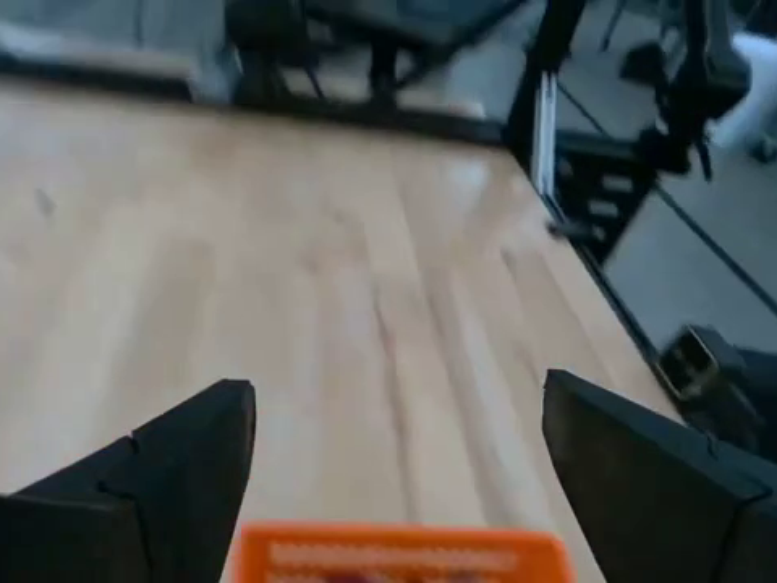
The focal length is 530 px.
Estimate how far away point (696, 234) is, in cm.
245.7
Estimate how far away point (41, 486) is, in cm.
6.1
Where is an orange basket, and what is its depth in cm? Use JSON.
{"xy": [288, 553], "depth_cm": 23.3}
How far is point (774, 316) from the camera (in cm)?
203.4
